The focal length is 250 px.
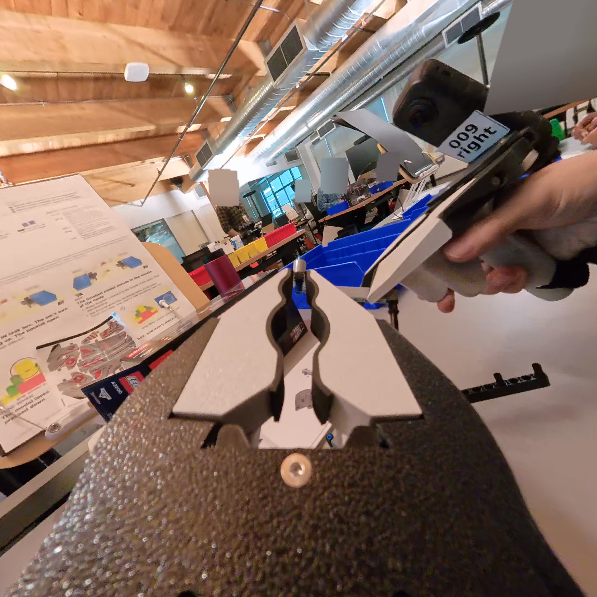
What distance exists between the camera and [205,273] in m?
1.839

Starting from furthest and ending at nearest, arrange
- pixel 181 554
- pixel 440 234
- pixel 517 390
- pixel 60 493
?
pixel 60 493
pixel 517 390
pixel 440 234
pixel 181 554

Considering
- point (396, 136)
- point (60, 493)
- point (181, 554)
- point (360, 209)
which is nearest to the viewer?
point (181, 554)

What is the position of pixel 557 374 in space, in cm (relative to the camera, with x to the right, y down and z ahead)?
(22.1, 6.5, 21.4)

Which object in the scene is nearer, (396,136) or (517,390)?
(517,390)

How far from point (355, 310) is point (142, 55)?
13.949ft

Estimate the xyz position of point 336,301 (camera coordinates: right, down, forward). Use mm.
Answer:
(16, 1, 107)

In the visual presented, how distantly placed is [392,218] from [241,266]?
3.823ft

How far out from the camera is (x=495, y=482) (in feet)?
0.170

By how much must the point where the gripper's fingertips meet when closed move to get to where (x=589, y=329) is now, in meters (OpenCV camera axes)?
(0.277, 0.044, 0.086)

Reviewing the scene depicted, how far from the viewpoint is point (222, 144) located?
485.9 cm

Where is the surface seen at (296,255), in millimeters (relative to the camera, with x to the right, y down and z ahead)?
(-33, -712, 4113)

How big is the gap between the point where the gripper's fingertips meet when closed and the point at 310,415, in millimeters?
207

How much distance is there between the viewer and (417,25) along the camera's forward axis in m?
4.211

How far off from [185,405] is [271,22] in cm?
537.1

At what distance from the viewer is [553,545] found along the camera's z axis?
13.5cm

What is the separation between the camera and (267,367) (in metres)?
0.077

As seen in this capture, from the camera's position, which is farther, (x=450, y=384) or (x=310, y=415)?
(x=310, y=415)

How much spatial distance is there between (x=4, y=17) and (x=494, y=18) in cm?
469.6

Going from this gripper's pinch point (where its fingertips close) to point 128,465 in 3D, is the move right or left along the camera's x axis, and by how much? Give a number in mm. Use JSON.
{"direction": "left", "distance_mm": 37}

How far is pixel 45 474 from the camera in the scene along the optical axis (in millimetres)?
444

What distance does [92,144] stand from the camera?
4.473 meters

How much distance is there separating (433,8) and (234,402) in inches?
252.64

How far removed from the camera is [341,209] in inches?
131.10

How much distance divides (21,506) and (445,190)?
2.319 ft

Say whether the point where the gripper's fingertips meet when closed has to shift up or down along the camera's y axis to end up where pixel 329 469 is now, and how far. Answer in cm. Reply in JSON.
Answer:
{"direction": "down", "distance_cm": 4.9}

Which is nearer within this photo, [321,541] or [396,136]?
[321,541]
